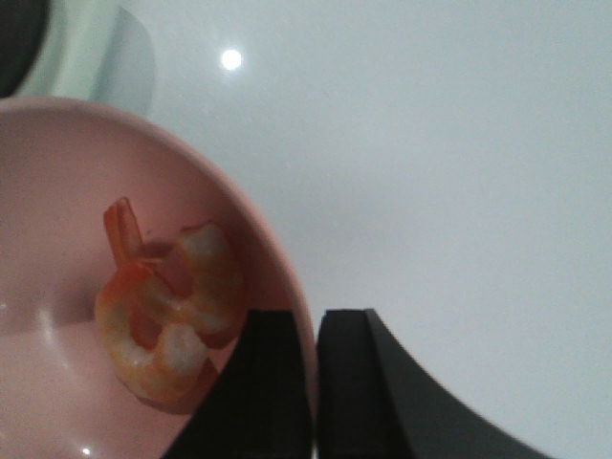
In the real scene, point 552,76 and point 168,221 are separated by 11 inches, point to point.
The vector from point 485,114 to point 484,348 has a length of 6 inches.
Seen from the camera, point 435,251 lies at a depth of 11 inches.
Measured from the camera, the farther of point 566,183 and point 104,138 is point 566,183.
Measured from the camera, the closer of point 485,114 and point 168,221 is point 168,221.
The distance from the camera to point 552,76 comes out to 12 inches.
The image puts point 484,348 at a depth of 11 inches.
